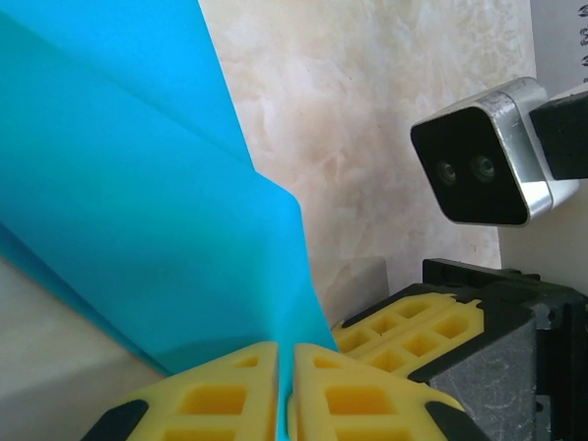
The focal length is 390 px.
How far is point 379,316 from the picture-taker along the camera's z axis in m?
0.12

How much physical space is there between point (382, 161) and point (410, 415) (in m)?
0.12

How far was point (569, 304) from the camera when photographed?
4.14 inches

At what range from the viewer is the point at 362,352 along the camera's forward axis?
0.10 m

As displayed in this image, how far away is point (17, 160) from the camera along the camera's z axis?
6.5cm

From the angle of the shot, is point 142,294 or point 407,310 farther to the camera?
point 407,310

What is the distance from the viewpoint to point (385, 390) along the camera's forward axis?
0.07 m

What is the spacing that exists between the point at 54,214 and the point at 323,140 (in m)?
0.09

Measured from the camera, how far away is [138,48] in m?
0.08

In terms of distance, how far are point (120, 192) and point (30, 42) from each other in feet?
0.10

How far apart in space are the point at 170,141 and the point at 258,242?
0.105ft

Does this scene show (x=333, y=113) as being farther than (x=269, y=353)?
Yes

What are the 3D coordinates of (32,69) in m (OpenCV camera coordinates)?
(-0.046, -0.027, 0.066)

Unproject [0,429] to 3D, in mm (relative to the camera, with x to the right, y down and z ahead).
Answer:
(-52, 37, 66)

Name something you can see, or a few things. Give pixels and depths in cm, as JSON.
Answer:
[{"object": "paper", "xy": [123, 177], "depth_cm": 7.6}]

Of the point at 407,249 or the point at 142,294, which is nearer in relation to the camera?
the point at 142,294

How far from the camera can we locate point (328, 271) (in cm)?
13.9

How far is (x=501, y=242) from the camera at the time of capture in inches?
5.79
